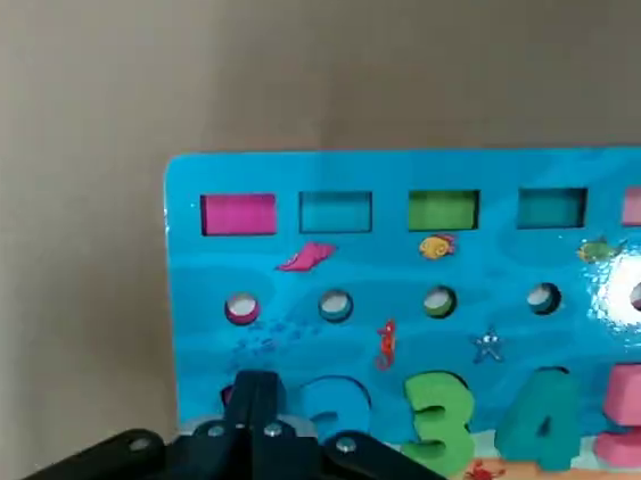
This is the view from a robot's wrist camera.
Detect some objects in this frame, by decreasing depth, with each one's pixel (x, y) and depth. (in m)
teal number four: [541, 427], 0.163 m
green number three: [442, 405], 0.157 m

